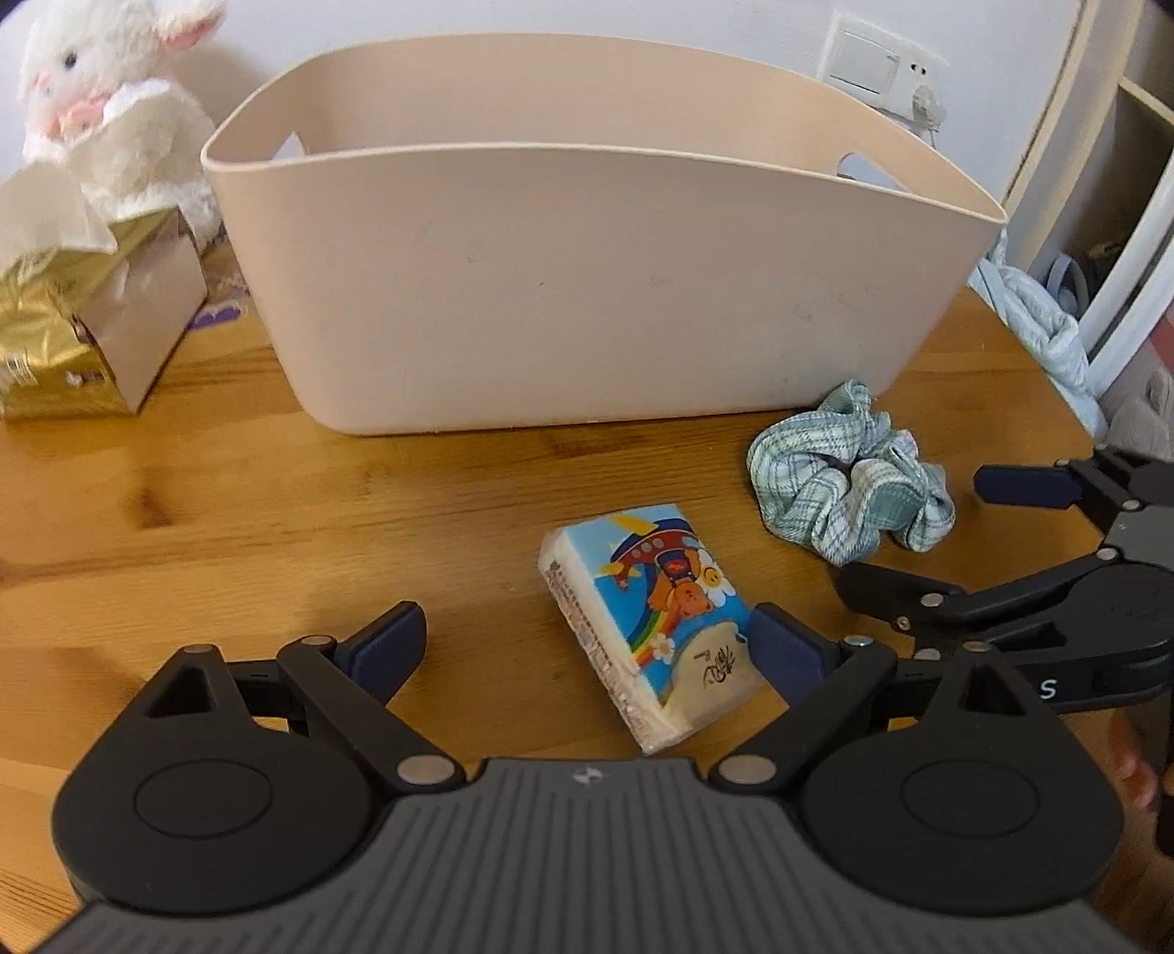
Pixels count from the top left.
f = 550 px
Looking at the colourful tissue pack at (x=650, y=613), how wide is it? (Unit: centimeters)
My estimate is 4.4 cm.
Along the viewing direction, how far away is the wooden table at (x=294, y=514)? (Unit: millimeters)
About 178 mm.
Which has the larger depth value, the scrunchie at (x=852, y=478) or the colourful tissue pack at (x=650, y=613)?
the scrunchie
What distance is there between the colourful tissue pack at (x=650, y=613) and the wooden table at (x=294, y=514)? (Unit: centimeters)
I get 13.1 cm.
